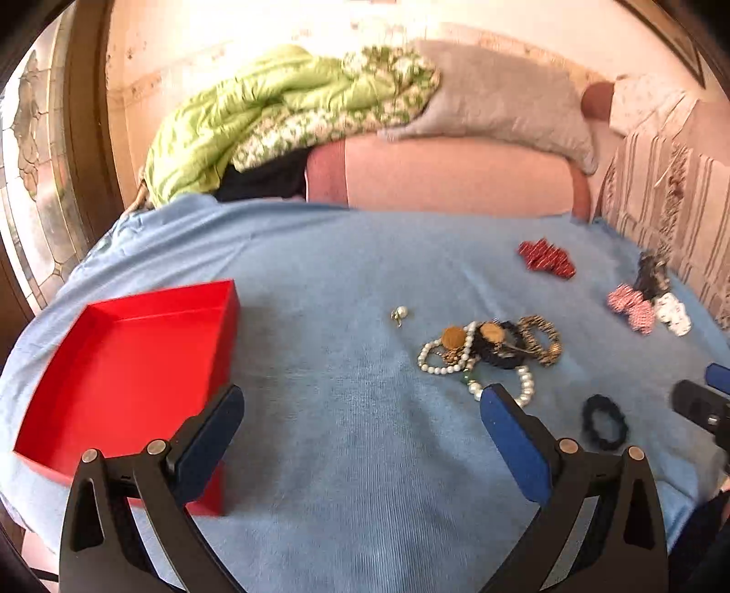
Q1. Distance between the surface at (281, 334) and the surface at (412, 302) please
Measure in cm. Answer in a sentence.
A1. The direct distance between the surface at (281, 334) and the surface at (412, 302) works out to 14.8 centimetres.

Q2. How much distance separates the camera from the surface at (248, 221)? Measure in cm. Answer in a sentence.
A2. The estimated depth of the surface at (248, 221) from the camera is 51.8 centimetres.

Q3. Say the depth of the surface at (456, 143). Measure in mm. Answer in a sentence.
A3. Measured from the camera, the surface at (456, 143) is 572 millimetres away.

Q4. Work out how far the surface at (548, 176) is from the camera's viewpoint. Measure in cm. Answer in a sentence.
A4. The camera sees the surface at (548, 176) at a depth of 57.4 centimetres.

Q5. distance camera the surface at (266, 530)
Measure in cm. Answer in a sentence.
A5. The surface at (266, 530) lies at roughly 12.1 centimetres from the camera.

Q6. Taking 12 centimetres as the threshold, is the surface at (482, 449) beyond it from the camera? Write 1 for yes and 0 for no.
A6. 1

